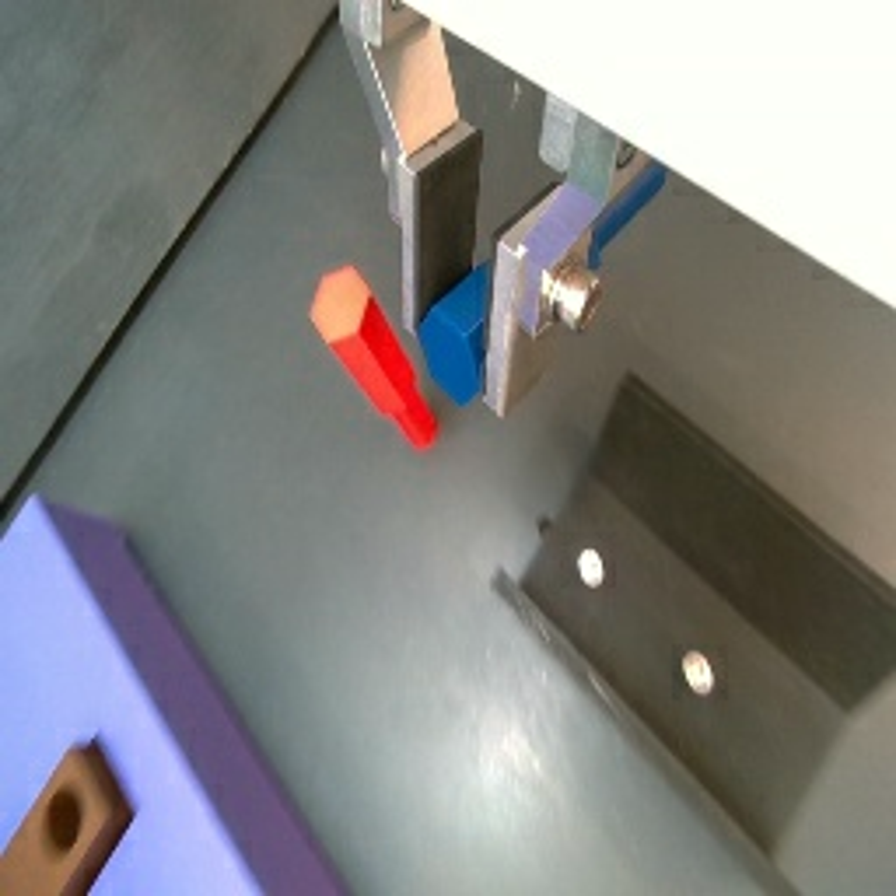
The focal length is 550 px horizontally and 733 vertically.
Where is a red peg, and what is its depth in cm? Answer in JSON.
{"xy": [348, 316], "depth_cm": 18.8}
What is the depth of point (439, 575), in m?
0.262
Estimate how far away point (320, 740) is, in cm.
26.0
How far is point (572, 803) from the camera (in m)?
0.226
